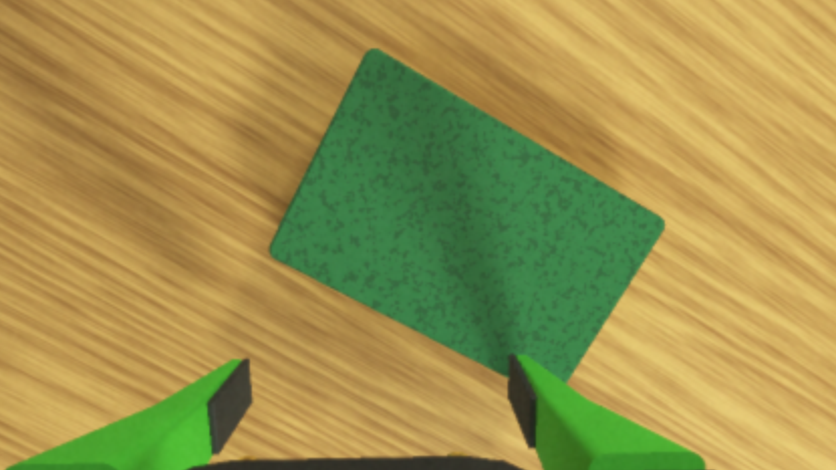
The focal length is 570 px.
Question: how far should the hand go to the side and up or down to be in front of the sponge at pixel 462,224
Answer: 1.0 in right, 1.8 in up

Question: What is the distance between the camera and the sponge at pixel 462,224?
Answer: 6.5 in

